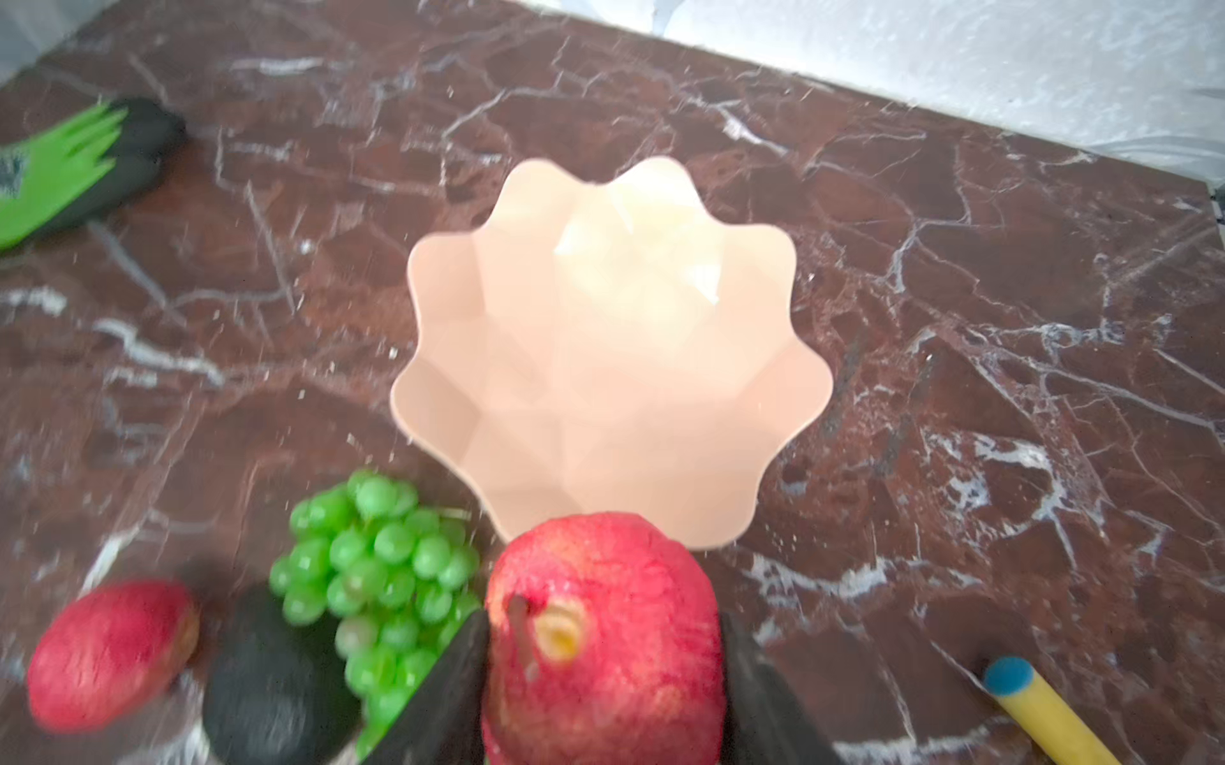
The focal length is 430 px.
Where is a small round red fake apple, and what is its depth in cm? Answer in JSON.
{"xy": [606, 649], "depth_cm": 7.4}
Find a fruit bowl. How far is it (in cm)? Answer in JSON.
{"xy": [614, 378], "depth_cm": 30.4}
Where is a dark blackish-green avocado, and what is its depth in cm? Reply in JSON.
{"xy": [282, 707], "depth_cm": 18.7}
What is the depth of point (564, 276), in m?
0.322
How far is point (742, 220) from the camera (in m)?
0.372
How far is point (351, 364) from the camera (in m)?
0.310
